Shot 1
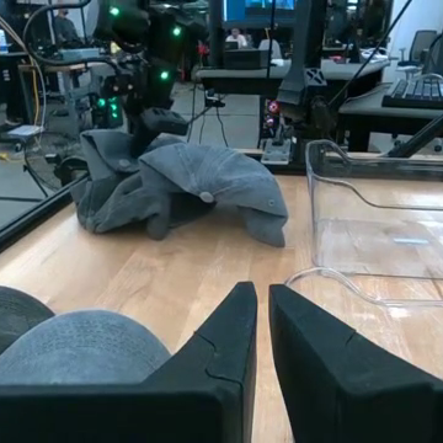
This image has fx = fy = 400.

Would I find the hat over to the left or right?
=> left
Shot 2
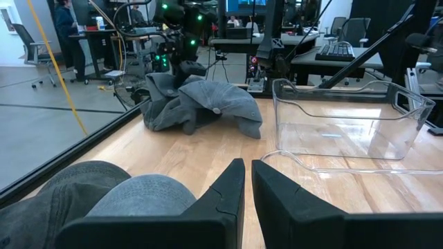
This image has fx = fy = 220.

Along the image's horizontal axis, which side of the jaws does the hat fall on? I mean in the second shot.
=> left
